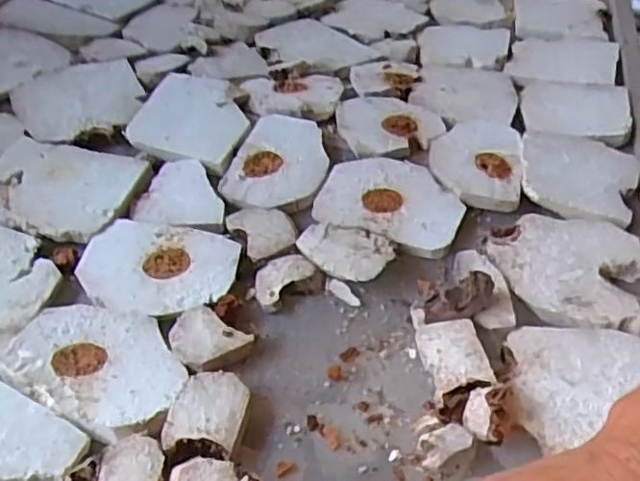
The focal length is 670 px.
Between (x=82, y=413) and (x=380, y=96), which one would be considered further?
(x=380, y=96)

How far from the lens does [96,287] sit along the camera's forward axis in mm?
457

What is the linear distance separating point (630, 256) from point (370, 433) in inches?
9.37

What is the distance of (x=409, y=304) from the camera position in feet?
1.552

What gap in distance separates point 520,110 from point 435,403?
322mm

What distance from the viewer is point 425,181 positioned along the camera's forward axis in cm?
53.7

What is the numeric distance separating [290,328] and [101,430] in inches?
5.39

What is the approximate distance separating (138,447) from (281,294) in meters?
0.142

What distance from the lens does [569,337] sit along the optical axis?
44.0 centimetres

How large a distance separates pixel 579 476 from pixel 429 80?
44.6 cm

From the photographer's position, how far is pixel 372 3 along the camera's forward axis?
30.33 inches

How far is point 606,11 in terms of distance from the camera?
762mm

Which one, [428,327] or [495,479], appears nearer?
[495,479]

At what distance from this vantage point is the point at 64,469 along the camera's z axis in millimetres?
360

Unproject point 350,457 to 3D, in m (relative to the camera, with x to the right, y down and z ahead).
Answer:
(0.018, 0.126, 0.389)

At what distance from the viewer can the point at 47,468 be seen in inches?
14.14

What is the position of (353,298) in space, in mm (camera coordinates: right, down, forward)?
(23, 41, 471)

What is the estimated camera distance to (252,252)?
0.486m

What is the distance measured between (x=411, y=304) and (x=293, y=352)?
0.298 feet

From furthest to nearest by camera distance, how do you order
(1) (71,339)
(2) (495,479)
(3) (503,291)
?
1. (3) (503,291)
2. (1) (71,339)
3. (2) (495,479)

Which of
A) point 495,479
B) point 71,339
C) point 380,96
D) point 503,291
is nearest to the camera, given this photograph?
point 495,479

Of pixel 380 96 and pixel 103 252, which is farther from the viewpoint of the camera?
pixel 380 96

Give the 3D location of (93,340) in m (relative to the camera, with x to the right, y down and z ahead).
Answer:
(-0.144, 0.063, 0.426)
